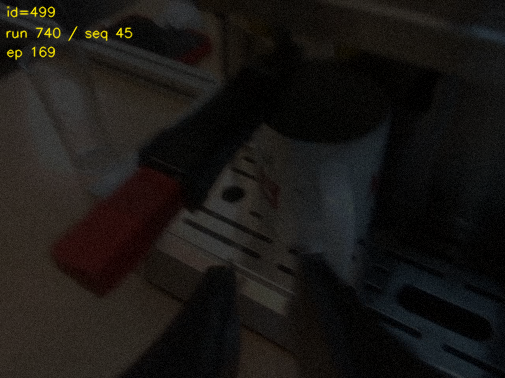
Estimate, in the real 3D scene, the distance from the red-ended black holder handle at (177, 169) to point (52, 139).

38.4 centimeters

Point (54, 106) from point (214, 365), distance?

37.7 centimeters

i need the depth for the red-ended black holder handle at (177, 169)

18.0 centimeters

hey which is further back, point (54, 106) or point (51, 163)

Point (51, 163)

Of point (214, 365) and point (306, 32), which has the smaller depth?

Point (214, 365)

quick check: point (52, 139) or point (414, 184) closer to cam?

Point (414, 184)

